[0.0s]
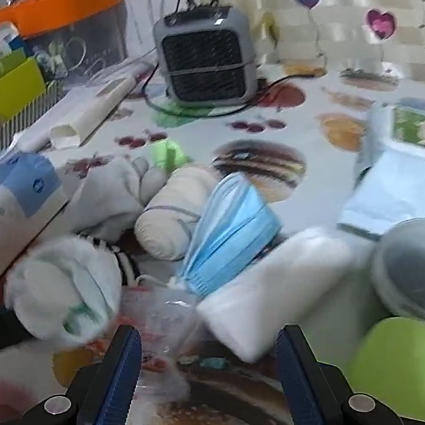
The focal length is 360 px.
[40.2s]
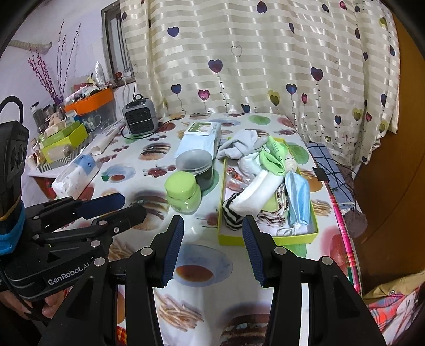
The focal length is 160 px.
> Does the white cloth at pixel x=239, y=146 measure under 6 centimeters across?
Yes.
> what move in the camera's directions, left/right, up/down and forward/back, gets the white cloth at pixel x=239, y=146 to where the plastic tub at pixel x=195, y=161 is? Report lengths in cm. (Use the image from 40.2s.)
Left by 8.2 centimeters / down by 2.9 centimeters / forward by 0.5 centimeters.
